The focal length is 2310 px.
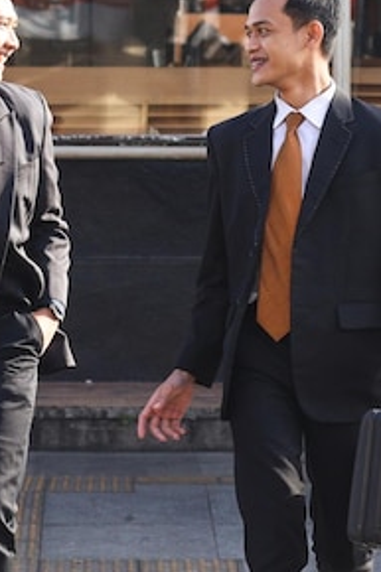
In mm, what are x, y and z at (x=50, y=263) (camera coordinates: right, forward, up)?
(-375, 6171, 61)

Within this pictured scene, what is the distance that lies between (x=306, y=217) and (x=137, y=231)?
6315 millimetres

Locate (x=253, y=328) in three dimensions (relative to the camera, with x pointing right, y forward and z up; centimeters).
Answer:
(16, 587, -11)

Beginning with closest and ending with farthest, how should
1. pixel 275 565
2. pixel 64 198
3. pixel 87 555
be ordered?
pixel 275 565 → pixel 87 555 → pixel 64 198

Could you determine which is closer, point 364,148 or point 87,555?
point 364,148

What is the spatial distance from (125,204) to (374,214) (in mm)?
6296

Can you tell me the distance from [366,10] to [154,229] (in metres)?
1.68

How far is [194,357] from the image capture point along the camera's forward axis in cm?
605

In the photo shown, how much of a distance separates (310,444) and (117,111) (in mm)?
6538

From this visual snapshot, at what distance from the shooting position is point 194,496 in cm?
1005

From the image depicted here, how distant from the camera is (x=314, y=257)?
5765 mm

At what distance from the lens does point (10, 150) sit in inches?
241

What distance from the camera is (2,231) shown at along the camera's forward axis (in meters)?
6.03

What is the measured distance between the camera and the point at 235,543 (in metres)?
9.11

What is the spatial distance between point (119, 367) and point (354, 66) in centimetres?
207

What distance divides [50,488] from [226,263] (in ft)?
14.2

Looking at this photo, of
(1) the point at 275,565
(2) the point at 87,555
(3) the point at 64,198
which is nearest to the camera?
(1) the point at 275,565

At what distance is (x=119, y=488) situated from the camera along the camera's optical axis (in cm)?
1022

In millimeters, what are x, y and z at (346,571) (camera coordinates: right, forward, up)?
(401, 5983, -734)

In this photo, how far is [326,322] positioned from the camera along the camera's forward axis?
575 centimetres

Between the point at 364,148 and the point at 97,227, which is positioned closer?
the point at 364,148

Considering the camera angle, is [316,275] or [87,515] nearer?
[316,275]

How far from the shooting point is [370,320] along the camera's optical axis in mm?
5802
